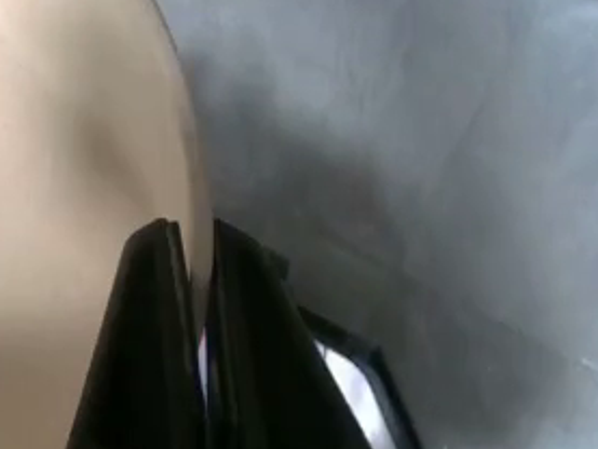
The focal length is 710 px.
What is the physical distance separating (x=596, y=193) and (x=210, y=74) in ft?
1.129

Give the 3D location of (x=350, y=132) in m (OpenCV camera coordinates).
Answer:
(0.042, -0.082, 0.668)

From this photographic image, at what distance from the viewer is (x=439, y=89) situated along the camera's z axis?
654mm

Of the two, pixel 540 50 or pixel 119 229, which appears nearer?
pixel 119 229

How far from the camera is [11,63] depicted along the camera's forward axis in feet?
0.494

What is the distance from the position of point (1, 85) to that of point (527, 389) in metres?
0.595

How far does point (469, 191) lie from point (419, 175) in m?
0.042

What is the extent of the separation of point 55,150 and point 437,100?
53.5cm

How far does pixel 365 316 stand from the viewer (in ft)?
2.220

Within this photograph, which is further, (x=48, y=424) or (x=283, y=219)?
(x=283, y=219)

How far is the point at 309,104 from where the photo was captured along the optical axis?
0.672 metres

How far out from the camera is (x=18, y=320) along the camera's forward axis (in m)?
0.158

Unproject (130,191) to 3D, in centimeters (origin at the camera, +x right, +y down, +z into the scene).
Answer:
(-3.5, -0.7, 14.4)

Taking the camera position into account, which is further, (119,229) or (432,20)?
(432,20)

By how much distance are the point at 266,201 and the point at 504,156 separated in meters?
0.205

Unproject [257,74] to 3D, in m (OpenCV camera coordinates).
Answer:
(-0.041, -0.140, 0.676)

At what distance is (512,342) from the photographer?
65.8cm

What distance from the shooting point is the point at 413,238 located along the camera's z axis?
0.666 meters

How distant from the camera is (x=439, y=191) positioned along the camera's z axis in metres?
0.660

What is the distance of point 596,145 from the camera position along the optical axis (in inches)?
25.07

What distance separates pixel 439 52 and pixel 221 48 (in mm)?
192
